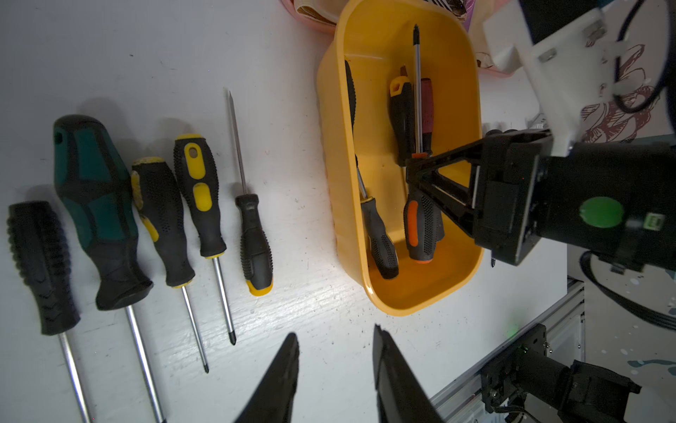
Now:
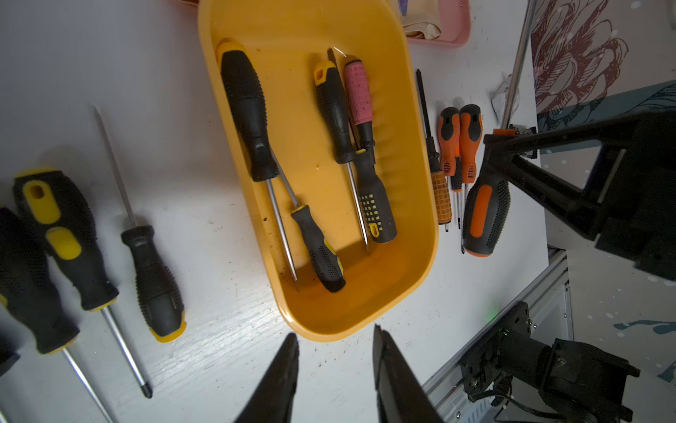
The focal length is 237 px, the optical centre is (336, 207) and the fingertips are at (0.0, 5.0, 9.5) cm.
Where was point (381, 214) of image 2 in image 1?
[433, 216]
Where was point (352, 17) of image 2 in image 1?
[432, 42]
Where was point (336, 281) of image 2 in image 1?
[393, 269]
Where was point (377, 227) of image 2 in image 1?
[428, 227]
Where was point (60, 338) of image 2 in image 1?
[186, 275]
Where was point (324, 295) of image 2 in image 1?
[380, 280]
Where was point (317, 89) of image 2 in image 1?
[390, 100]
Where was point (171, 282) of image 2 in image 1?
[267, 245]
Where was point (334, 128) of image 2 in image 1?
[399, 134]
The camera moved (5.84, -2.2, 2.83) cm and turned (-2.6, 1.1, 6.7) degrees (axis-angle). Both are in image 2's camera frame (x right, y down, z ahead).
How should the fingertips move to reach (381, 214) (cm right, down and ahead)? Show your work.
In image 1: (433, 216)
Lens distortion: small
Corrected for the turn = (433, 216) rotated by (2.6, -1.1, -6.7) degrees = (428, 194)
Disparity in x = 428 - 381 = 47 px
Pixels from centre = 428 - 336 = 92 px
Depth = (focal length · move right - pixels from centre · move ahead) / disparity = (237 · 5.84 - 92 · 2.83) / 47 = (1384.08 - 260.36) / 47 = 1123.72 / 47 = 23.9 cm
Right of the camera = (x - centre x) · depth / focal length = (381 - 336) · 23.9 / 237 = 4.5 cm
Down from the camera = (y - centre y) · depth / focal length = (214 - 207) · 23.9 / 237 = 0.7 cm
Offset = (right, down, depth) - fingertips = (4.5, 0.7, 23.9) - (0.0, 5.0, 9.5) = (4.5, -4.3, 14.4) cm
Would closing now pinch that exact spot? no
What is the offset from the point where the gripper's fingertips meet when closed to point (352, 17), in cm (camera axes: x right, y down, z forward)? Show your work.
In image 1: (432, 42)
Lens distortion: small
Corrected for the turn = (432, 42) rotated by (2.6, -1.1, -6.7) degrees = (409, 16)
Disparity in x = 409 - 352 = 57 px
Pixels from centre = 409 - 336 = 73 px
Depth = (focal length · move right - pixels from centre · move ahead) / disparity = (237 · 5.84 - 73 · 2.83) / 57 = (1384.08 - 206.59) / 57 = 1177.49 / 57 = 20.7 cm
Right of the camera ≈ 1.4 cm
Down from the camera ≈ -15.6 cm
Offset = (right, down, depth) - fingertips = (1.4, -15.6, 20.7) - (0.0, 5.0, 9.5) = (1.4, -20.6, 11.2) cm
Would closing now pinch that exact spot? no
